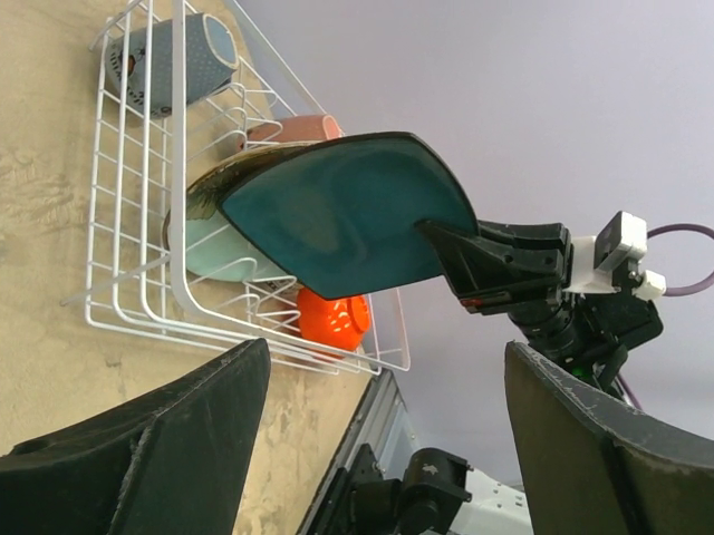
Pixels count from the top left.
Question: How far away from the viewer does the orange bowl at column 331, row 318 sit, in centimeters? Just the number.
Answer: 57.3

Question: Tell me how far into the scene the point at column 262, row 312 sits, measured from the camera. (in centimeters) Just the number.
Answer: 55.6

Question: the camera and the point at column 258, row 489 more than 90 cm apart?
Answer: no

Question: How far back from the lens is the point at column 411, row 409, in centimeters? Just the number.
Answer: 89.0

